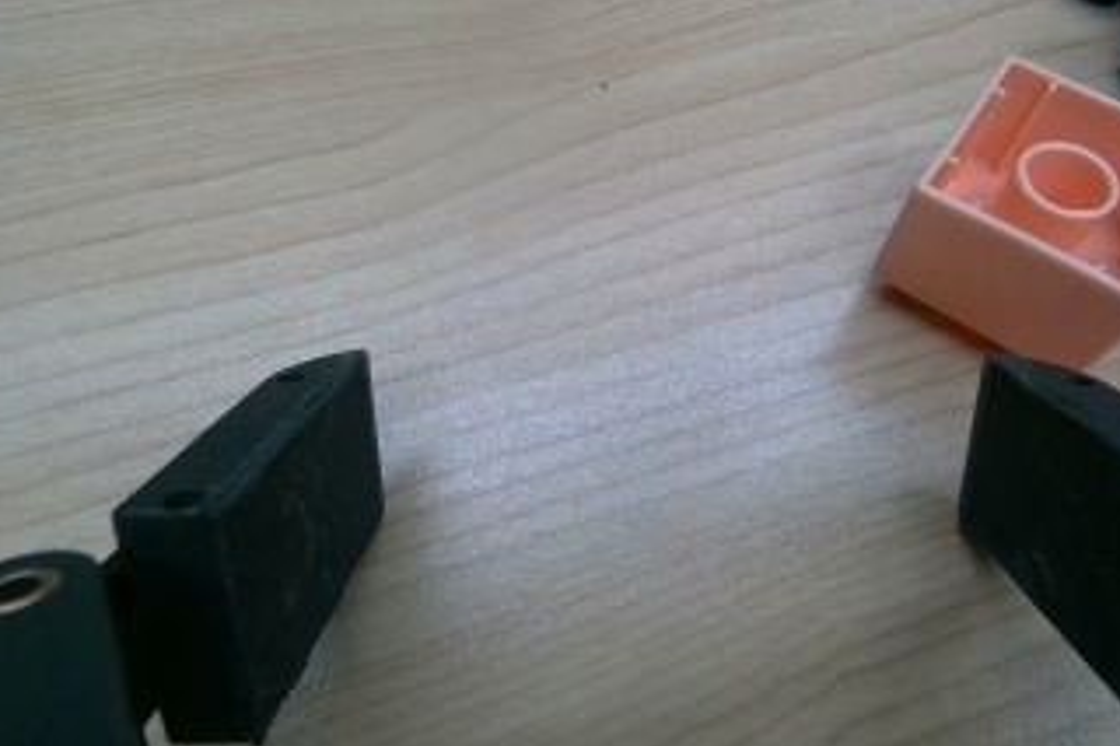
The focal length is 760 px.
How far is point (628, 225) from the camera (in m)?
0.125
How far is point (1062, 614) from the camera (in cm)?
7.4
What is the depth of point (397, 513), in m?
0.102
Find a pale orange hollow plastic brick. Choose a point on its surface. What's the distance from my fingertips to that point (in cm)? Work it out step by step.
Where the fingertips would meet: pixel (664, 405), depth ≈ 11.4 cm
Pale orange hollow plastic brick: pixel (1037, 239), depth ≈ 9.3 cm
Ahead = object depth − fingertip depth = 9.3 − 11.4 = -2.1 cm
Right of the fingertips ≈ 4.4 cm
Down from the fingertips ≈ -2.2 cm
Distance = √(ahead² + right² + down²) = √((-2.1)² + 4.4² + (-2.2)²) = 5.3 cm
